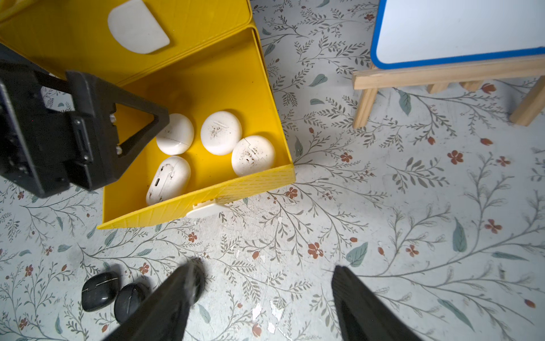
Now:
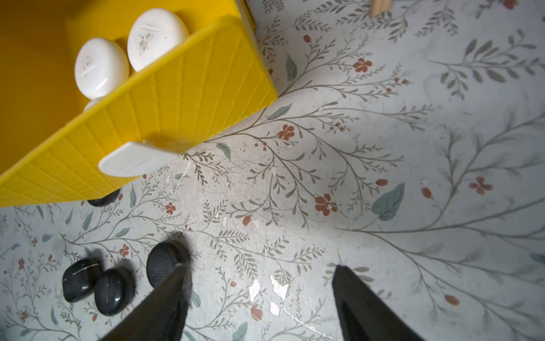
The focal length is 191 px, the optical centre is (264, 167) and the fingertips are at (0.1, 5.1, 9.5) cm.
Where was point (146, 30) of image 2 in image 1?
[217, 124]
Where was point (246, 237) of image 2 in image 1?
[254, 268]
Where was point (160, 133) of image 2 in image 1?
[225, 196]
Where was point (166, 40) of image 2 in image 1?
[230, 134]
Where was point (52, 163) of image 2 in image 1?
[160, 210]
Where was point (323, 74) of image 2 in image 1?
[320, 157]
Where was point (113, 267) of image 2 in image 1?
[132, 283]
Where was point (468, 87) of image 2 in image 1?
[407, 186]
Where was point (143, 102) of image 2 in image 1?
[230, 187]
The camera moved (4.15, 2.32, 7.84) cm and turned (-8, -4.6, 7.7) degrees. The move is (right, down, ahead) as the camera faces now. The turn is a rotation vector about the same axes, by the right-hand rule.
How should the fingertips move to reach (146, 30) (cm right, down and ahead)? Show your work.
Match in image 1: (217, 124)
Lens distortion: small
With the camera's turn undone = (217, 124) rotated by (8, 4.6, -7.7) degrees = (224, 102)
Disparity in x = 224 - 146 = 78 px
Pixels from centre = 224 - 264 = -40 px
Depth = (focal length * move right - pixels from centre * move ahead) / disparity = (191 * 4.15 - (-40) * 7.84) / 78 = (792.65 - (-313.6)) / 78 = 1106.25 / 78 = 14.2 cm
Right of the camera: about -8.7 cm
Down from the camera: about -9.5 cm
Offset = (right, down, depth) - fingertips = (-8.7, -9.5, 14.2) - (0.1, 5.1, 9.5) = (-8.8, -14.6, 4.7) cm
Would closing now pinch that exact spot? no
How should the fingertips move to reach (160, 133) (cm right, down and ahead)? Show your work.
Match in image 1: (225, 196)
Lens distortion: small
With the camera's turn undone = (225, 196) rotated by (8, 4.6, -7.7) degrees = (243, 173)
Disparity in x = 243 - 160 = 83 px
Pixels from centre = 243 - 264 = -21 px
Depth = (focal length * move right - pixels from centre * move ahead) / disparity = (191 * 4.15 - (-21) * 7.84) / 83 = (792.65 - (-164.64)) / 83 = 957.29 / 83 = 11.5 cm
Right of the camera: about -6.2 cm
Down from the camera: about -1.9 cm
Offset = (right, down, depth) - fingertips = (-6.2, -1.9, 11.5) - (0.1, 5.1, 9.5) = (-6.3, -7.0, 2.0) cm
Would closing now pinch that exact spot? no
